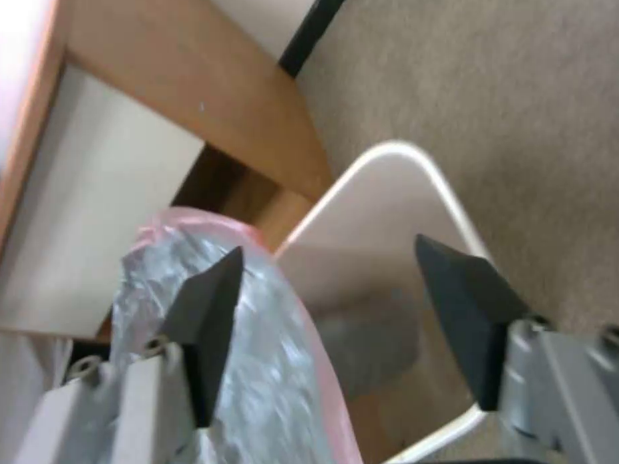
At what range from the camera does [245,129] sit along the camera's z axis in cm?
47.2

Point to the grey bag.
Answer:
[253,363]

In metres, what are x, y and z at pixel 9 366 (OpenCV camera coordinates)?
(-0.482, 0.162, 0.513)

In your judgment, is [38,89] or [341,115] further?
[341,115]

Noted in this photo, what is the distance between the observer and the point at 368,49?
65.0 centimetres

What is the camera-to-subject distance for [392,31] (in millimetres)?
615

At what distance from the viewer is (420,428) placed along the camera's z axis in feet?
1.483

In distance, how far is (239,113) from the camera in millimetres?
483

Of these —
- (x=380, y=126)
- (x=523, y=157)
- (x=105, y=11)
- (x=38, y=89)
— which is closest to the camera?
(x=38, y=89)

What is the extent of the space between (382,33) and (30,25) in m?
0.628

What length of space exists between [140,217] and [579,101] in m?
0.570

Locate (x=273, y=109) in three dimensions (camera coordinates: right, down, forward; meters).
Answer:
(-0.065, -0.167, 0.593)

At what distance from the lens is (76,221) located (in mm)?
405

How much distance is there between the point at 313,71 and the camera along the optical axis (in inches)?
29.44

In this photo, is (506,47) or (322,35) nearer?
(506,47)

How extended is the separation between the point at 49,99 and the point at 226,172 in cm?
46.2

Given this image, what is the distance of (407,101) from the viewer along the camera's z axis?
22.23 inches

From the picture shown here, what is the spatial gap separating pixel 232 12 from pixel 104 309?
1.583 feet
